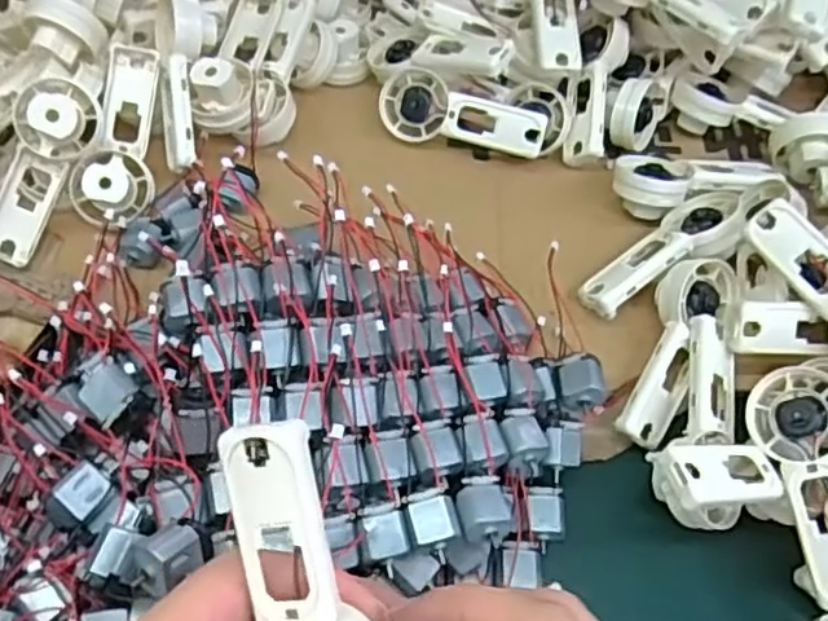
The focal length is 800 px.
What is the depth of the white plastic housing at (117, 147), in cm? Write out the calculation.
Opposite edges: (116, 43), (110, 221)
Physical size ~ 9.0 cm
Apparent size = sqrt((116 - 110)**2 + (221 - 43)**2) = 178 px
Distance = focal length * physical size / apparent size = 800 * 9.0 / 178 = 40.4 cm
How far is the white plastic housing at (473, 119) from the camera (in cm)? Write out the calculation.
Opposite edges: (377, 101), (548, 123)
Physical size ~ 9.7 cm
Apparent size = sqrt((548 - 377)**2 + (123 - 101)**2) = 172 px
Distance = focal length * physical size / apparent size = 800 * 9.7 / 172 = 45.1 cm
